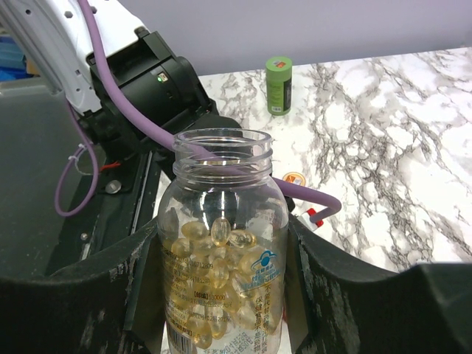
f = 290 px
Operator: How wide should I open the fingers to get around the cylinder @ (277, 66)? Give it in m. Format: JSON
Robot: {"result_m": 0.048}
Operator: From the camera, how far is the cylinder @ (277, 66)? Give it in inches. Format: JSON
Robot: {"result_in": 21.0}
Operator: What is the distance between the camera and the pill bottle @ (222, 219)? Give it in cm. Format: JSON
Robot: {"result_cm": 9.4}
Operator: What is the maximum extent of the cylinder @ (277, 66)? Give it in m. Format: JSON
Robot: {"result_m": 0.114}
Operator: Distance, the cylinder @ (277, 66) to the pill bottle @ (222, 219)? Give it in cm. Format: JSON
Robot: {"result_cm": 49.7}
